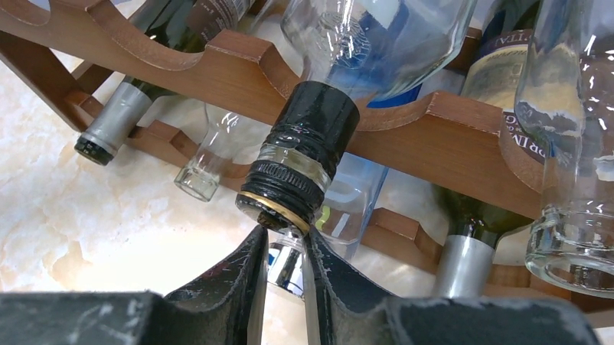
Is the bottle @ (x=189, y=21) within 10 cm of the gripper's fingertips, taking the shortest straight path? (Y/N)
Answer: N
Using the bottle @ (x=189, y=21) as the origin, is the wine rack @ (x=439, y=138) up or down along the image's vertical axis?
Answer: down
From the gripper, is the wine rack @ (x=439, y=138) toward the right or left edge of the image?
Answer: right
The wine rack @ (x=439, y=138) is staying where it is; to get the bottle @ (x=189, y=21) there, must it go farther from the camera or closer to it?
Answer: closer
